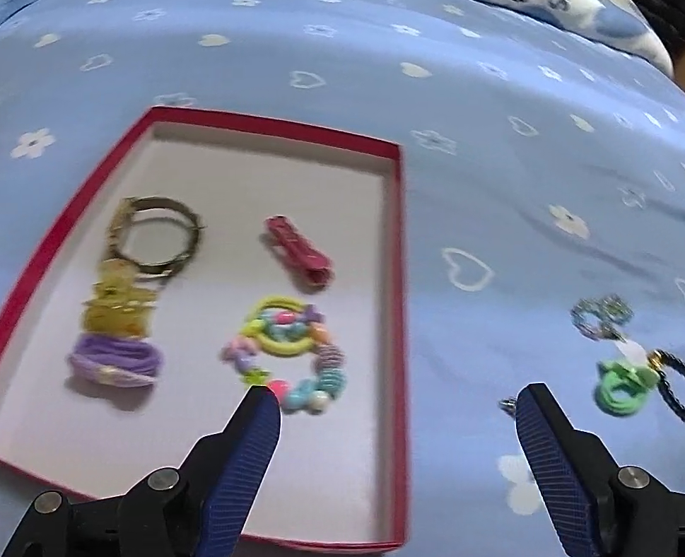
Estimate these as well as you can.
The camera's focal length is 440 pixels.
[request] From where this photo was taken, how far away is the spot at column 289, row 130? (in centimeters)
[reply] 33.1 centimeters
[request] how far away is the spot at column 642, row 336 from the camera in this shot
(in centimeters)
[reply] 28.2 centimeters
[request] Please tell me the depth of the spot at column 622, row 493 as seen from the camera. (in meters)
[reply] 0.062 meters
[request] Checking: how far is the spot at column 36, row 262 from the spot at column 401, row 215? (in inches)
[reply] 9.0 inches
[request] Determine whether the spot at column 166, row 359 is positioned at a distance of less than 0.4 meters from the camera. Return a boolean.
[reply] True
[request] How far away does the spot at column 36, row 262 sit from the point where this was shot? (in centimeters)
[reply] 20.6 centimeters
